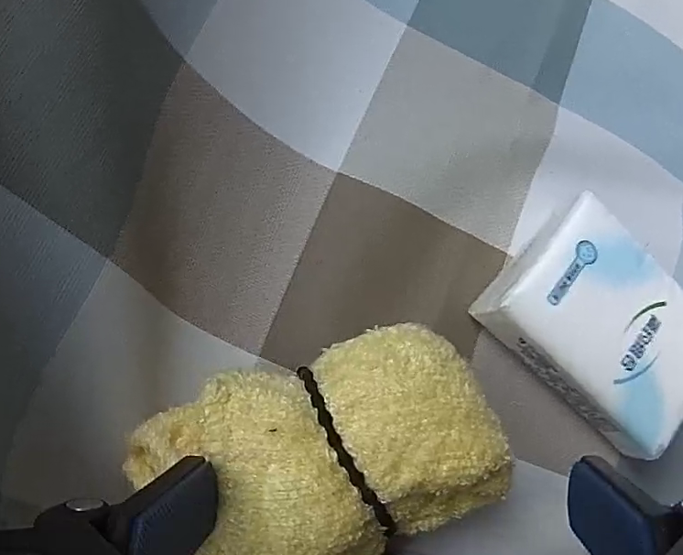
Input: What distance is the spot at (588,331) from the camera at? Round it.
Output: about 8 inches
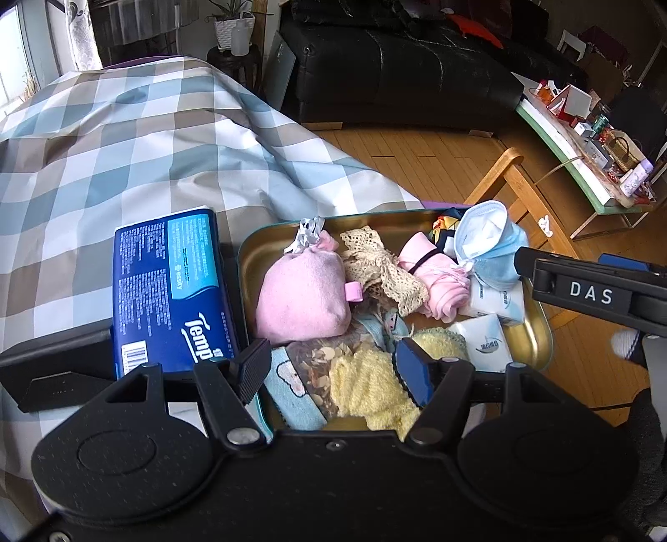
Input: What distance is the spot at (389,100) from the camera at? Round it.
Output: about 38 inches
